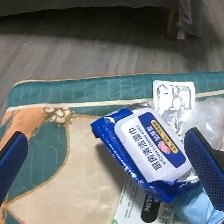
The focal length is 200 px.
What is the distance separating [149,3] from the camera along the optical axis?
0.600 metres

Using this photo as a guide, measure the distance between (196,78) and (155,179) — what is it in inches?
7.98

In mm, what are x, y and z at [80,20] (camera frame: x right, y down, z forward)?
(-141, -409, 806)

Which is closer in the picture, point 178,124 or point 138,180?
point 138,180

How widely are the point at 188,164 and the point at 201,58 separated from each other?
587mm

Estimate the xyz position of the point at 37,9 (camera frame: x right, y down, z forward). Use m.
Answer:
(-0.322, -0.428, 0.710)

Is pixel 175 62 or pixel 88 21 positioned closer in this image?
pixel 175 62

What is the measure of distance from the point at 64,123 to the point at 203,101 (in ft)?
0.694

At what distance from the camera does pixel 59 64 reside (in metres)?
0.675

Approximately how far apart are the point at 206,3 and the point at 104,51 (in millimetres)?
713

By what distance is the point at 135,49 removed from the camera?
0.703m

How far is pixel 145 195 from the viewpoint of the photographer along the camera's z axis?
0.743 feet

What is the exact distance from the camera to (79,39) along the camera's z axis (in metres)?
0.741

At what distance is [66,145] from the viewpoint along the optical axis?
28.1 cm

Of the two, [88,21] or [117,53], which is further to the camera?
[88,21]

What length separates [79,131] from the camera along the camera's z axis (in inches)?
11.41

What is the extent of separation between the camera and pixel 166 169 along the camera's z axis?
0.207m
